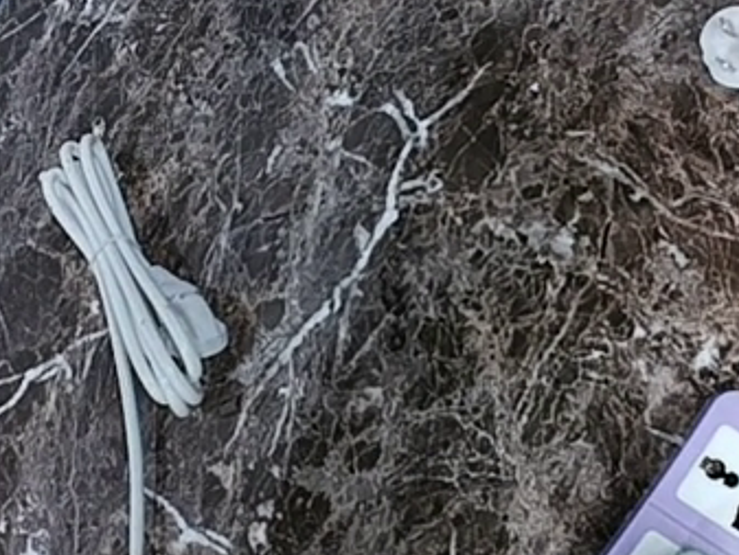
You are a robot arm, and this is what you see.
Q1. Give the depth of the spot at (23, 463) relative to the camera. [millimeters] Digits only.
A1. 418

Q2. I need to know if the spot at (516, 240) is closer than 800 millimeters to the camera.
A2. yep

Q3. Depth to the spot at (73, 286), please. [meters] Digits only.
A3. 0.425

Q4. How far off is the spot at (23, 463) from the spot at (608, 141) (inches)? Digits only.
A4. 14.8

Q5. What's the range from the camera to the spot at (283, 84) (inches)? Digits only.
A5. 15.5

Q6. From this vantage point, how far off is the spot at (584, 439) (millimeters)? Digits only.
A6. 308

